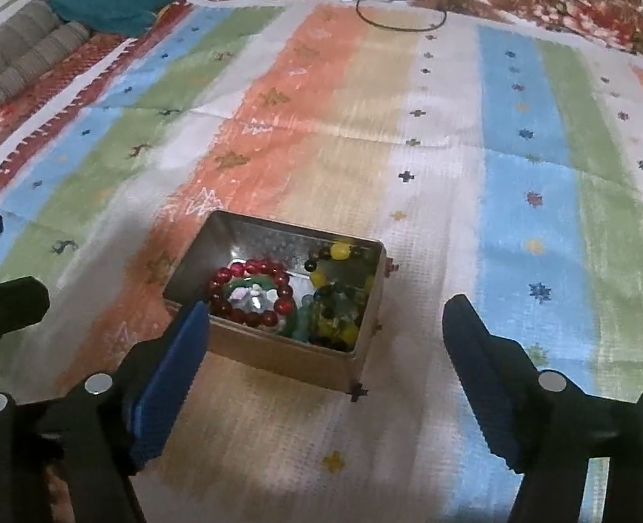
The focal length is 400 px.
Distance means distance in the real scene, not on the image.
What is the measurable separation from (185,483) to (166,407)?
0.662 ft

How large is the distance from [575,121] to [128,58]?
771 mm

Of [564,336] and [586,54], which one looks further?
[586,54]

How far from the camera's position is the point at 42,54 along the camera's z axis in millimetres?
616

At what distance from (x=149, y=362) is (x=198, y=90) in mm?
529

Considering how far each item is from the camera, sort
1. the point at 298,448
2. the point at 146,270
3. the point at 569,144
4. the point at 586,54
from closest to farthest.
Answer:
1. the point at 298,448
2. the point at 146,270
3. the point at 569,144
4. the point at 586,54

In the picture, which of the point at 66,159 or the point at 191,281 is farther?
the point at 66,159

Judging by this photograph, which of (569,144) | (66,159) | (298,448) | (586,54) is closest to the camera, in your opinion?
(298,448)

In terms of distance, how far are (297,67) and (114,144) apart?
0.288m

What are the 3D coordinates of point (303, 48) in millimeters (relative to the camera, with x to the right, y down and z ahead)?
(-31, -338, 567)

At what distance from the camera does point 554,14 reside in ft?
2.073

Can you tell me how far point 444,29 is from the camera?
0.592 metres

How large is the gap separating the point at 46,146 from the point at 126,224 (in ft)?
0.884

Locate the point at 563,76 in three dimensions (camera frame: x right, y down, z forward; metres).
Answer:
(0.400, -0.291, 0.507)

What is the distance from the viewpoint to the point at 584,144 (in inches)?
16.26

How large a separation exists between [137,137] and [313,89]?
248 mm

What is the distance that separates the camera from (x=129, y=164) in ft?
1.428

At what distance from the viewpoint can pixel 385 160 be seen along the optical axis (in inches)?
16.30

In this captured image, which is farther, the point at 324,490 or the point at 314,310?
the point at 314,310

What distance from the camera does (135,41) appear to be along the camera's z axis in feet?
2.126

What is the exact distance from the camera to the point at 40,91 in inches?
22.60

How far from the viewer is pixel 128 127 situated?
0.482m

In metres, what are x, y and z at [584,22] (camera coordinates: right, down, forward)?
(0.591, -0.509, 0.612)
